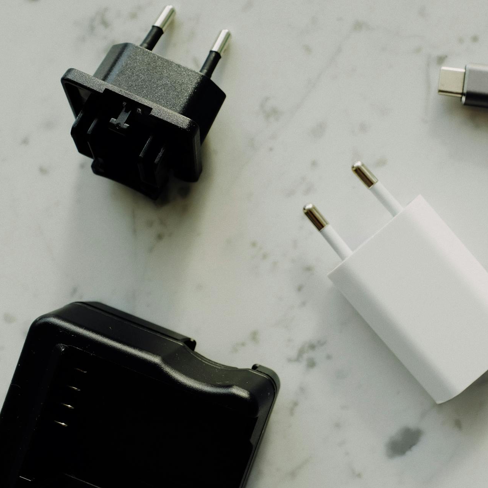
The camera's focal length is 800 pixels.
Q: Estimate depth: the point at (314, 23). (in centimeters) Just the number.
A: 25.3
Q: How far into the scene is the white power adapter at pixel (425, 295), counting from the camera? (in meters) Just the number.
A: 0.227
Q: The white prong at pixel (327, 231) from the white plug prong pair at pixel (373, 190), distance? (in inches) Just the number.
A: 0.7
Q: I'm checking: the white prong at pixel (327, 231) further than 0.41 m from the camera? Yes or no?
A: no
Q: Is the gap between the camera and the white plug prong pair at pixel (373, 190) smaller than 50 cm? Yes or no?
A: yes
